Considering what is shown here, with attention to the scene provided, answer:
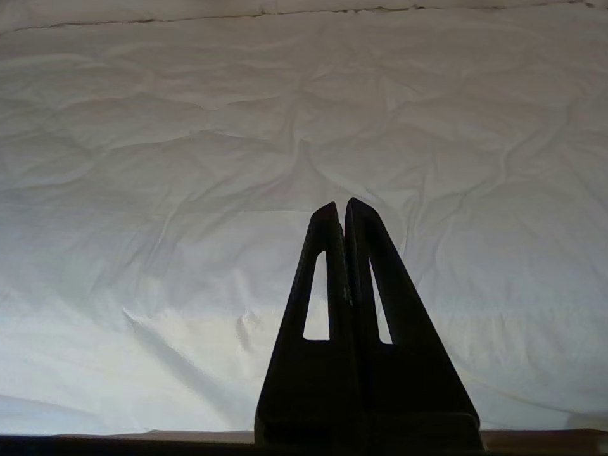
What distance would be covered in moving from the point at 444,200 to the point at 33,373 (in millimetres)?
561

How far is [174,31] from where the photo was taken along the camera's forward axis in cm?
103.0

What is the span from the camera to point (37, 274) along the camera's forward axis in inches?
18.57

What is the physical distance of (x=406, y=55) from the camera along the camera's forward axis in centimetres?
89.6

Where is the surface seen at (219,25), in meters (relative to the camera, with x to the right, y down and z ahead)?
(-0.217, -0.521, 1.059)

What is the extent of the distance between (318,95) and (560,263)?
492 mm

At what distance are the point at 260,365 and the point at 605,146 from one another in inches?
23.11

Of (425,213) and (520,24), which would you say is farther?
(520,24)

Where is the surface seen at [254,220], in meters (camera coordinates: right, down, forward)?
(-0.060, -0.010, 0.502)

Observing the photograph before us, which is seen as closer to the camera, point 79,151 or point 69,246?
point 69,246

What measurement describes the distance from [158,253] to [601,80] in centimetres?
85.1

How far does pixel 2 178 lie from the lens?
584 millimetres

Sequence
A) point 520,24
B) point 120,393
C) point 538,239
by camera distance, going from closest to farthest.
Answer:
point 538,239
point 120,393
point 520,24

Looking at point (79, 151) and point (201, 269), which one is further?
point (79, 151)

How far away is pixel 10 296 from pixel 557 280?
0.612m

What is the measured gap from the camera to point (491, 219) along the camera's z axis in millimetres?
501

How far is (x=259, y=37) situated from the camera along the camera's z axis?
3.243 feet

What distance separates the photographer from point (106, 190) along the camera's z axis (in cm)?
56.1

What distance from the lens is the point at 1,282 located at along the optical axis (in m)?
0.467

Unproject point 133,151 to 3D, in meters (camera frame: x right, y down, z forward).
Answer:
(-0.263, -0.119, 0.634)

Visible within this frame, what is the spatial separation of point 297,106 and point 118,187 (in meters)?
0.332

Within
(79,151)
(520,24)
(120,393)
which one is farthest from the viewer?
(520,24)

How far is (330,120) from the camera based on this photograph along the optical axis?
2.257ft
